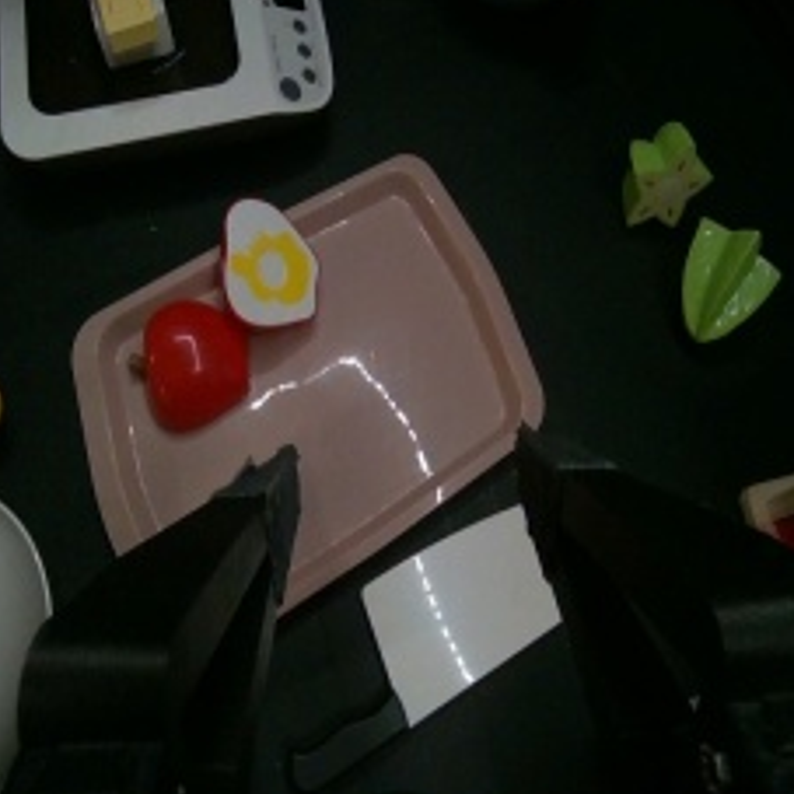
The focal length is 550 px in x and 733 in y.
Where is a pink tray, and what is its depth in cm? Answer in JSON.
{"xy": [414, 376], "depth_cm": 31.6}
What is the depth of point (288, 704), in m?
0.26
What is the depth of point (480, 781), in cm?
26.0
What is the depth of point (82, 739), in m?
0.07
